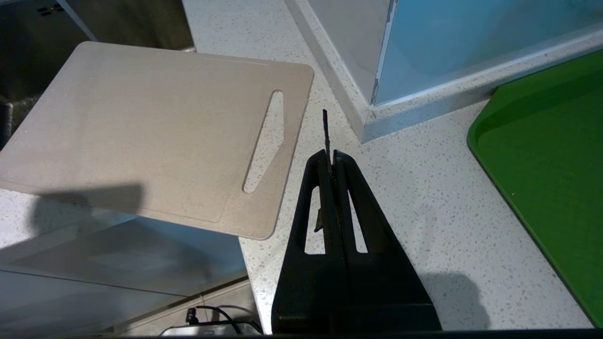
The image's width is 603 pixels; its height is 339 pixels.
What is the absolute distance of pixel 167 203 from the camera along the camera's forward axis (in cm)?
34.3

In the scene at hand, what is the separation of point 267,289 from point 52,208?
27.8cm

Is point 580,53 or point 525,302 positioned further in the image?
point 580,53

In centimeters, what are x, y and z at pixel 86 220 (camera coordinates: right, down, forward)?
(-25.6, 6.1, 35.2)

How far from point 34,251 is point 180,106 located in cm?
26.0

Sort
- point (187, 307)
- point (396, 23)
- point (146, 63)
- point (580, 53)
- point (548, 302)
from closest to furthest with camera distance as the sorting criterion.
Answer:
point (396, 23), point (548, 302), point (580, 53), point (146, 63), point (187, 307)

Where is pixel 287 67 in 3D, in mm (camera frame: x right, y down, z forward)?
(-20, -142, 417)

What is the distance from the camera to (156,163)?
0.364 m

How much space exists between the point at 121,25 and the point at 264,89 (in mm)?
474

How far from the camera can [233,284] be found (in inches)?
46.59

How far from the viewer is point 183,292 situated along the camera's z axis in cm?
102.1

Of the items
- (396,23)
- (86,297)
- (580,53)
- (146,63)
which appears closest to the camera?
(396,23)

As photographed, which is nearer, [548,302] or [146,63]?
[548,302]

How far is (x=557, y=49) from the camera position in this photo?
350mm

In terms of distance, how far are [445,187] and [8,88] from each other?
93.4cm

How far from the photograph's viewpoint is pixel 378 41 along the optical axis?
0.823ft

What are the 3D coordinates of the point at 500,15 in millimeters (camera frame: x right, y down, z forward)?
(176, -136, 262)

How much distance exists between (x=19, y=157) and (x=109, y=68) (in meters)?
0.164

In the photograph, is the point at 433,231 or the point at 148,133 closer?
the point at 433,231

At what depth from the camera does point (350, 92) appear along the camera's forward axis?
0.346 meters

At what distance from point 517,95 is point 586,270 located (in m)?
0.194

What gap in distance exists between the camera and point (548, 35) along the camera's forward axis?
32.2 cm

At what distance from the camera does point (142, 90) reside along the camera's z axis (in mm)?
413
